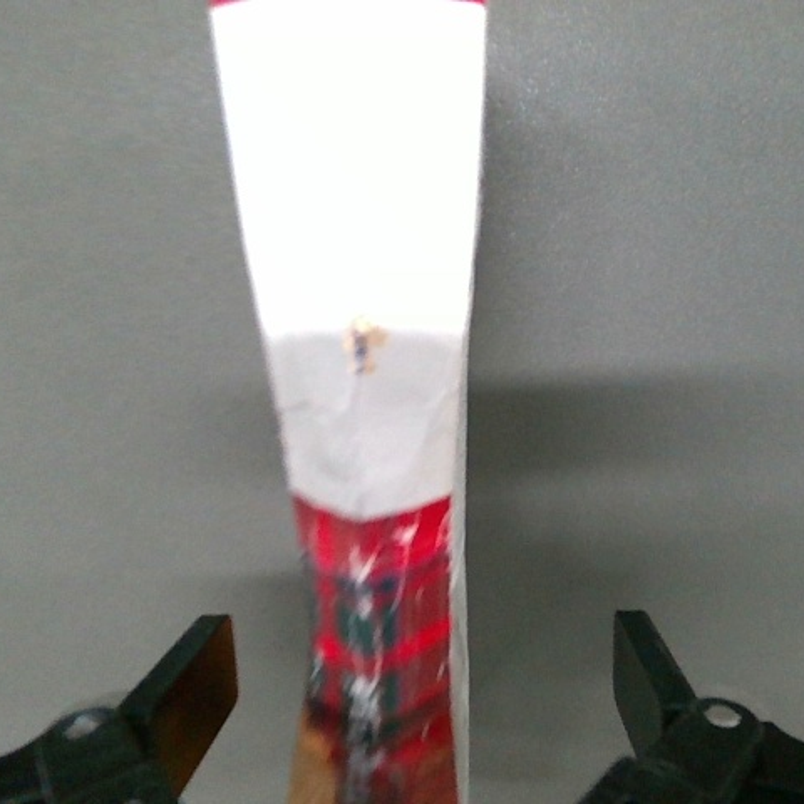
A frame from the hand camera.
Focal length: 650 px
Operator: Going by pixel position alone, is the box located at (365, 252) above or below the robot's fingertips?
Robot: above
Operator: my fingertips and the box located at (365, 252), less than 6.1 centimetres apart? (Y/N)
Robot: N
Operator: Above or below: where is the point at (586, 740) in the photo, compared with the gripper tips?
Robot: below
